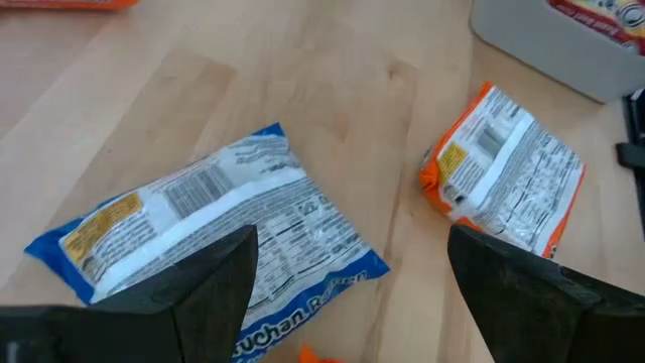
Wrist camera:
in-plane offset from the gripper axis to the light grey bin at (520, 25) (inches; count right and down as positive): (7, -4)
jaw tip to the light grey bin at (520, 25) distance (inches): 12
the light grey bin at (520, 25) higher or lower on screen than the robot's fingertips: higher
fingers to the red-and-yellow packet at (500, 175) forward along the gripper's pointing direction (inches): 5
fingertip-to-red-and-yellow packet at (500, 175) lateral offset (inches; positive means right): 4
